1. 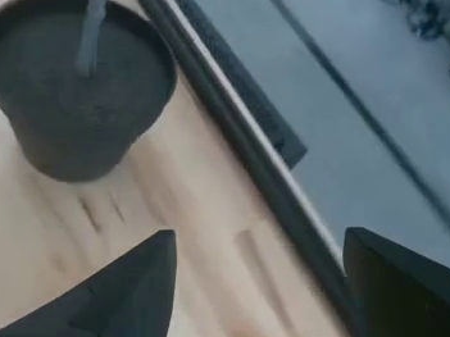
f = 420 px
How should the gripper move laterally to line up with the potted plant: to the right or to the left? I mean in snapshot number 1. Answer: left
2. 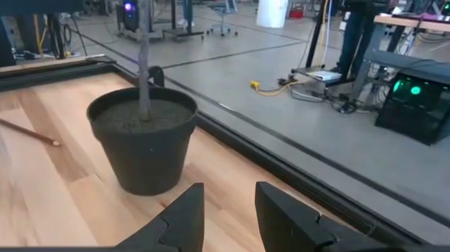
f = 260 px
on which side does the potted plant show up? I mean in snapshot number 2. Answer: left
